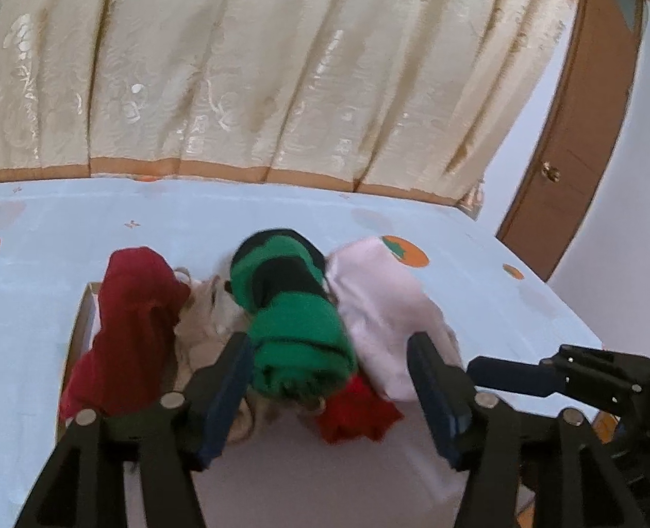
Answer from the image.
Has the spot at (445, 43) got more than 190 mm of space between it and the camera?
yes
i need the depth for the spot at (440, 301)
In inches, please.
15.3 in
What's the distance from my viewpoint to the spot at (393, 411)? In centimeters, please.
19.8 cm
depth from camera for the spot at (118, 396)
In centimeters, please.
13.8 cm
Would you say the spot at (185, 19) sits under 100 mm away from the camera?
no
